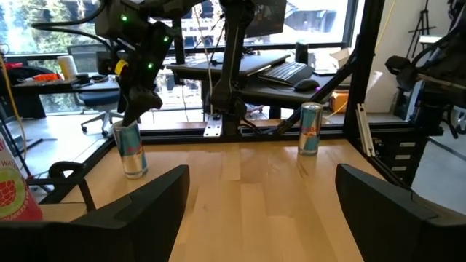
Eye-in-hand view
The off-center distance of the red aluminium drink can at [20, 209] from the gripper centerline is 0.204 meters left.
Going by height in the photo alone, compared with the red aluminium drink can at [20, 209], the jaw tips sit higher.
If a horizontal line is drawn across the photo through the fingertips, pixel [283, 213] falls below it.
